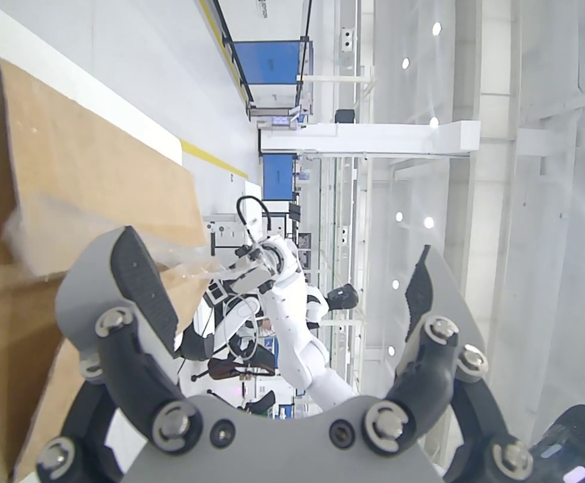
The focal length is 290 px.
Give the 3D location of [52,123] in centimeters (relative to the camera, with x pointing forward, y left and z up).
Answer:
(16.3, 14.9, 7.3)

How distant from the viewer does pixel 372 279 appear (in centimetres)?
712.1

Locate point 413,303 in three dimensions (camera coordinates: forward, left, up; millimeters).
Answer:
(111, -47, -24)

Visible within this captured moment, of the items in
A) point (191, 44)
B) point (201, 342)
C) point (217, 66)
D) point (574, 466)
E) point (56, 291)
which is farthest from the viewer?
point (217, 66)

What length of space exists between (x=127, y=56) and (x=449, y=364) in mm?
1996

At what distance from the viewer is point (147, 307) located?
0.299 feet

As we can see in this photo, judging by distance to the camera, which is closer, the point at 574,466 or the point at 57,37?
the point at 574,466

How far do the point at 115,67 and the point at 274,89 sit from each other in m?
4.206

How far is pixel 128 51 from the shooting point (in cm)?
146.9

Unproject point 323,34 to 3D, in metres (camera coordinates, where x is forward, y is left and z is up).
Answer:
(5.800, -0.648, 4.392)

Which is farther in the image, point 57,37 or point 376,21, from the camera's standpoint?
point 376,21

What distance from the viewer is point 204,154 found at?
9.826ft

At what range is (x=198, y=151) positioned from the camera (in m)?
2.802

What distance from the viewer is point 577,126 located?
3.574 m

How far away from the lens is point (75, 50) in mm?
1080

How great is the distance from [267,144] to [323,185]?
1.871 meters

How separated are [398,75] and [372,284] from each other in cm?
486.6

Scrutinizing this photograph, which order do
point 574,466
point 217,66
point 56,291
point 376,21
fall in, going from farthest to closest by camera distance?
1. point 376,21
2. point 217,66
3. point 574,466
4. point 56,291

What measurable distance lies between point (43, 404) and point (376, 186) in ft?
23.363

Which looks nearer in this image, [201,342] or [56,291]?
[56,291]

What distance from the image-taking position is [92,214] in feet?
0.617

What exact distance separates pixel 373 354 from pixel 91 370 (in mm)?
8067

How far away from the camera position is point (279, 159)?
693.3cm
